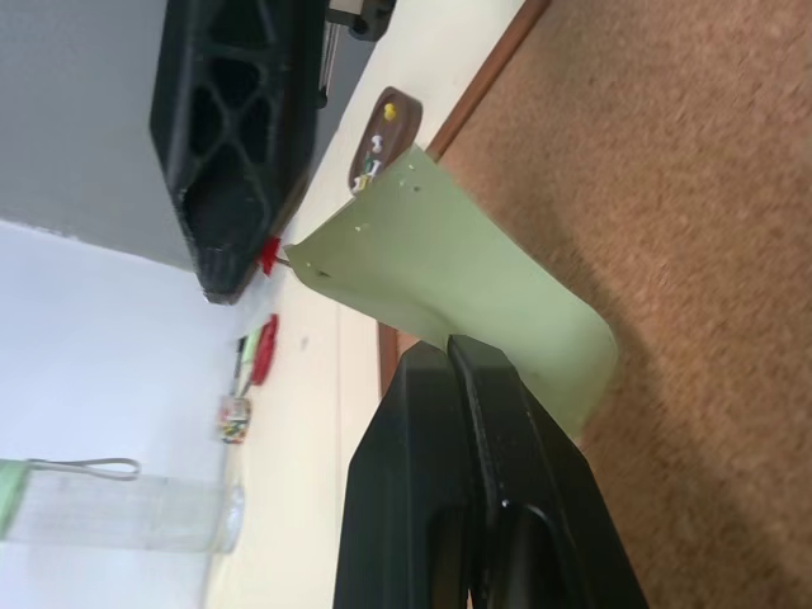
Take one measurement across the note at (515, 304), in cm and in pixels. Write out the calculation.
Real size ≈ 8.1 cm
Opposite edges: (343, 206), (615, 361)
Apparent size = √((615 − 343)² + (361 − 206)²) = 313 px
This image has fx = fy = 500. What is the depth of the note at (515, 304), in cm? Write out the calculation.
Depth = focal length × real size / apparent size = 500 × 8.1 / 313 = 12.9 cm
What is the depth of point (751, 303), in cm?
10.6
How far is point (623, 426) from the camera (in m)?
0.126
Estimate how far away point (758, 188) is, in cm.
11.1
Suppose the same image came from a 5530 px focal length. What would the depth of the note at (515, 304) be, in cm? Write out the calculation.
Depth = focal length × real size / apparent size = 5530 × 8.1 / 313 = 143.1 cm
